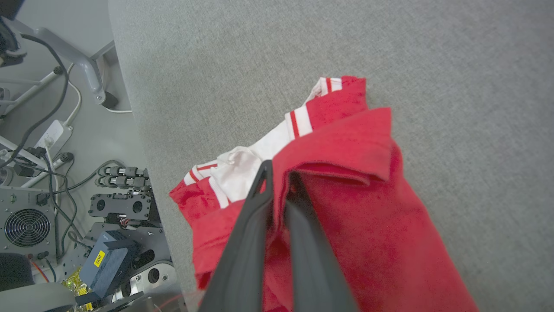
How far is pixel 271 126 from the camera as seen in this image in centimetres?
18.7

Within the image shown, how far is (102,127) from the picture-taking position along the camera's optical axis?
88.6 centimetres

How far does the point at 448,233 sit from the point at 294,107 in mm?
143

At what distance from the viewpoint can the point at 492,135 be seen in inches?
5.57

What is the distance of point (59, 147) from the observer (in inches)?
36.64

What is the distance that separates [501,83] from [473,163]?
0.070 m

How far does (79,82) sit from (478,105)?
146.0 centimetres

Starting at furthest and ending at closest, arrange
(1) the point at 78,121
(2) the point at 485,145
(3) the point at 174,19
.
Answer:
1. (1) the point at 78,121
2. (3) the point at 174,19
3. (2) the point at 485,145

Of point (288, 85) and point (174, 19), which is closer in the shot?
point (288, 85)

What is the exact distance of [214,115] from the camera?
0.211 meters

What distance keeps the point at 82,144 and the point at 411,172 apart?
1.199 m

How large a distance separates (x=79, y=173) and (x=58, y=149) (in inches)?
8.73

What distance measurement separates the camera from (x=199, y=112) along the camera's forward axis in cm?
21.9

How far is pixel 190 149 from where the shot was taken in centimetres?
21.4

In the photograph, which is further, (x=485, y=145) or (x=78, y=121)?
(x=78, y=121)

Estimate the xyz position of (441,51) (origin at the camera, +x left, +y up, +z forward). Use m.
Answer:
(-0.135, 0.084, 0.167)

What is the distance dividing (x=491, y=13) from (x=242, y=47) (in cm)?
22.6

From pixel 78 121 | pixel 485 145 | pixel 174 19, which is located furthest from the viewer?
pixel 78 121

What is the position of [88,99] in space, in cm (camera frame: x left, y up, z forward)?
(87.0, 25.3, 95.8)

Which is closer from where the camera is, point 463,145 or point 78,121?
point 463,145

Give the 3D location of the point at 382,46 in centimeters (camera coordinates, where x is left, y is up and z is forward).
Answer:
(-9.2, 9.3, 17.9)

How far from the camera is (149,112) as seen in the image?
0.248m

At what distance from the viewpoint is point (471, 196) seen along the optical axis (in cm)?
13.5
